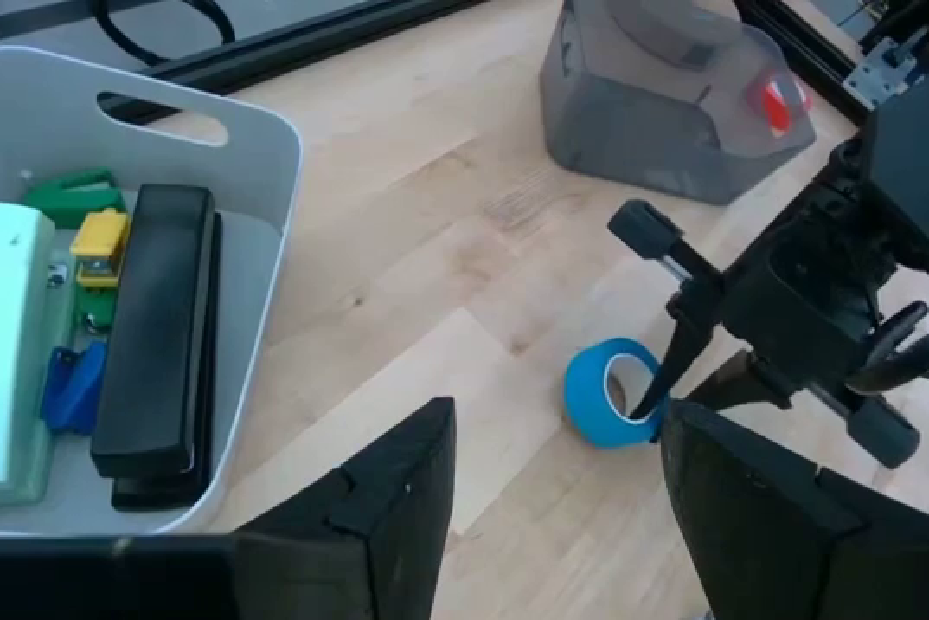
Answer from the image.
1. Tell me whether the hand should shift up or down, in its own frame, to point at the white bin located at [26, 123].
Shift up.
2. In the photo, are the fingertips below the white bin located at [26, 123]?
Yes.
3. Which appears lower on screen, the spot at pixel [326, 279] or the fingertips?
In the picture, the fingertips appear lower than the spot at pixel [326, 279].
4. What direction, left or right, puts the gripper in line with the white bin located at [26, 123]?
Left.
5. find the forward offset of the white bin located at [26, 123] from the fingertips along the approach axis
Something like 17.6 cm.
